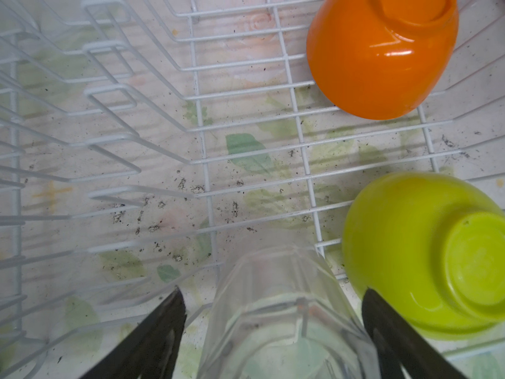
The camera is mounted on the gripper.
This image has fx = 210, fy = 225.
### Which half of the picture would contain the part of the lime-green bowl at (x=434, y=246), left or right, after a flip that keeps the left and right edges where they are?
Right

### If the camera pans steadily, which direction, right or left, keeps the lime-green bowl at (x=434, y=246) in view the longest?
Right

